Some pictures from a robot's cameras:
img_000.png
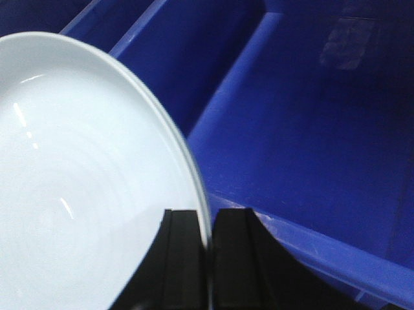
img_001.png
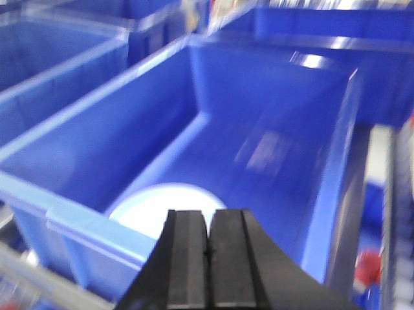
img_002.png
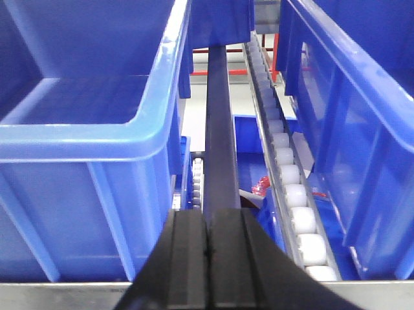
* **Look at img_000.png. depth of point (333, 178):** 38.9 centimetres.
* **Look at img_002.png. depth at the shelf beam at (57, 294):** 27.6 centimetres.
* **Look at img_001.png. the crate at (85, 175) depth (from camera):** 47.2 centimetres.
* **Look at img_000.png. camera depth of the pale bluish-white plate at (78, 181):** 15.1 centimetres.
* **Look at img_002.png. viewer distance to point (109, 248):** 24.5 centimetres.
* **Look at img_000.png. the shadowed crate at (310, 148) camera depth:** 42.1 centimetres.
